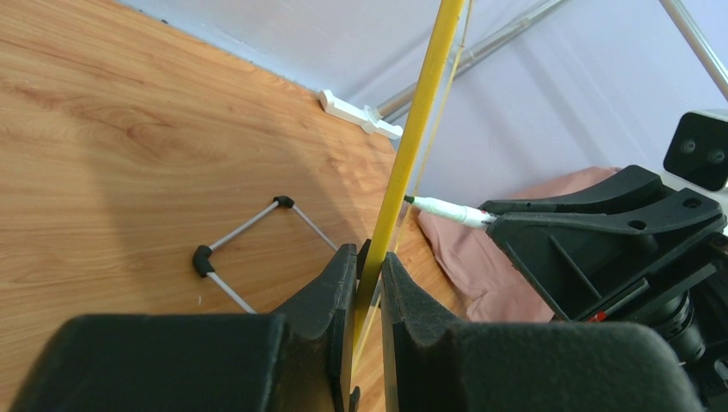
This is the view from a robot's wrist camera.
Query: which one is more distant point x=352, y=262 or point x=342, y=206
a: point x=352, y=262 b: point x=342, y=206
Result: b: point x=342, y=206
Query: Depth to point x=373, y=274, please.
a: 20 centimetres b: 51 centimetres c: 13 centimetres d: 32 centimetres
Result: c: 13 centimetres
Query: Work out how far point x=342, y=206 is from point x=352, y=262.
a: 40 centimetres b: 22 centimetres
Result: a: 40 centimetres
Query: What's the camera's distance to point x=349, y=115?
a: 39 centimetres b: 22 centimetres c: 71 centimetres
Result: c: 71 centimetres
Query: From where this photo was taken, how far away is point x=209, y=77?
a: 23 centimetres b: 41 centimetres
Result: b: 41 centimetres
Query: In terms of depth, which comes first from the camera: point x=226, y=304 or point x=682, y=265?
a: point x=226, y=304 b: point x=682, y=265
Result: b: point x=682, y=265
